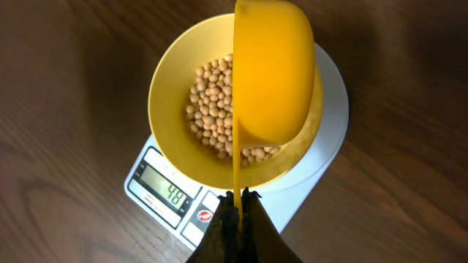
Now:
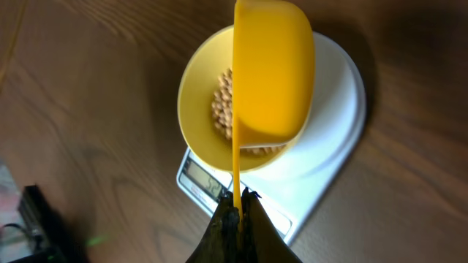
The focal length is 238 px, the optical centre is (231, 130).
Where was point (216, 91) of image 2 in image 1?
[192, 87]
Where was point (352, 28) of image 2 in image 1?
[335, 39]
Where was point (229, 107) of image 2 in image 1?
[209, 108]
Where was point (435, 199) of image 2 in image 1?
[396, 210]
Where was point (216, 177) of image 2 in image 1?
[178, 185]
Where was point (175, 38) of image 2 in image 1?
[128, 11]
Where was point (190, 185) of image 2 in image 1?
[143, 194]
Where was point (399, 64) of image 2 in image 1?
[375, 83]
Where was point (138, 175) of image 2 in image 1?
[65, 178]
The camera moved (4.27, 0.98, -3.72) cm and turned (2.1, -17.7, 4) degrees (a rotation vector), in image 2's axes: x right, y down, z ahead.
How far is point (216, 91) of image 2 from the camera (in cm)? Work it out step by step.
Same point in image 1: (192, 87)
Lens distortion: small
Corrected for the turn = (192, 87) rotated by (-2.1, 17.7, -4) degrees = (263, 96)
Parallax in x = 263 − 216 = 47 px
Pixels from centre = 263 − 231 = 32 px
Depth = (focal length × move right − pixels from centre × move ahead) ÷ parallax = (238 × 4.27 − 32 × (-3.72)) ÷ 47 = (1016.26 − (-119.04)) ÷ 47 = 1135.3 ÷ 47 = 24.2 cm
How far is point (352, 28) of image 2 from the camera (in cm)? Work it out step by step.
Same point in image 1: (335, 39)
Lens distortion: small
Corrected for the turn = (335, 39) rotated by (-2.1, 17.7, -4) degrees = (429, 20)
Parallax in x = 429 − 352 = 77 px
Pixels from centre = 429 − 231 = 198 px
Depth = (focal length × move right − pixels from centre × move ahead) ÷ parallax = (238 × 4.27 − 198 × (-3.72)) ÷ 77 = (1016.26 − (-736.56)) ÷ 77 = 1752.82 ÷ 77 = 22.8 cm
